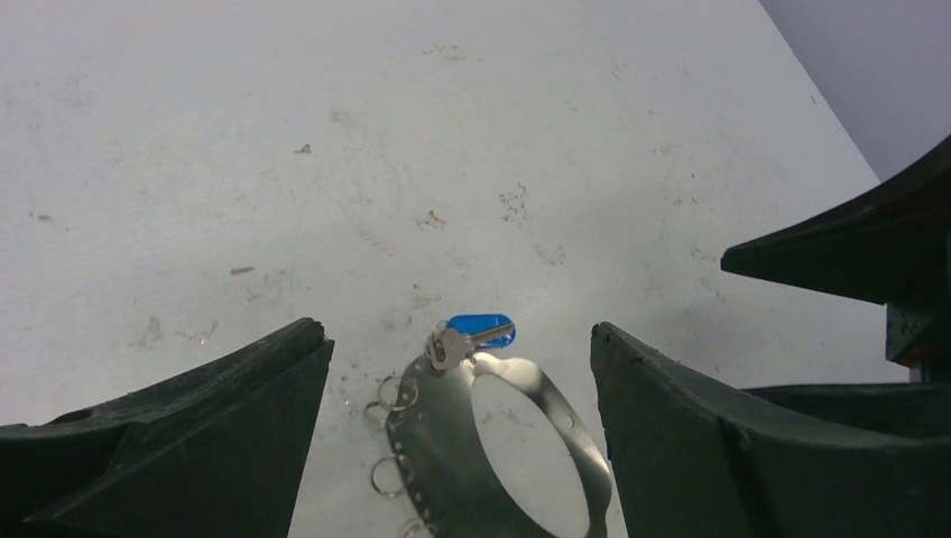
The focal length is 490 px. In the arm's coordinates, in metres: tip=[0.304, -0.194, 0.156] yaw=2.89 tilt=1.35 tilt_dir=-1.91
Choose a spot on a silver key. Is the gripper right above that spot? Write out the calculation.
Silver key: pixel (450, 346)
Going straight down, the gripper lands at: (367, 408)
Gap right in the image ≈ 0.047 m
Gap up in the image ≈ 0.041 m
Image right, in the arm's axes = (cos(yaw), sin(yaw)) = (cos(2.89), sin(2.89)) = (-0.969, 0.249)
Image up, in the arm's axes = (-sin(yaw), cos(yaw)) = (-0.249, -0.969)
Move = gap right × image right + gap up × image up = 0.047 × (-0.969, 0.249) + 0.041 × (-0.249, -0.969) = (-0.056, -0.028) m
Target = tip + move = (0.304, -0.194) + (-0.056, -0.028) = (0.248, -0.222) m
Distance to move = √((-0.056)² + (-0.028)²) = 0.063 m
Lined up (within 0.02 m)? 0.063 ≥ 0.02, so no
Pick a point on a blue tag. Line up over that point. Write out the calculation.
Blue tag: pixel (470, 324)
Going straight down, the gripper lands at: (367, 408)
Gap right in the image ≈ 0.060 m
Gap up in the image ≈ 0.058 m
Image right, in the arm's axes = (cos(yaw), sin(yaw)) = (cos(2.89), sin(2.89)) = (-0.969, 0.249)
Image up, in the arm's axes = (-sin(yaw), cos(yaw)) = (-0.249, -0.969)
Move = gap right × image right + gap up × image up = 0.060 × (-0.969, 0.249) + 0.058 × (-0.249, -0.969) = (-0.073, -0.041) m
Target = tip + move = (0.304, -0.194) + (-0.073, -0.041) = (0.231, -0.235) m
Distance to move = √((-0.073)² + (-0.041)²) = 0.084 m
Lined up to begin with (within 0.02 m)? 0.084 ≥ 0.02, so no
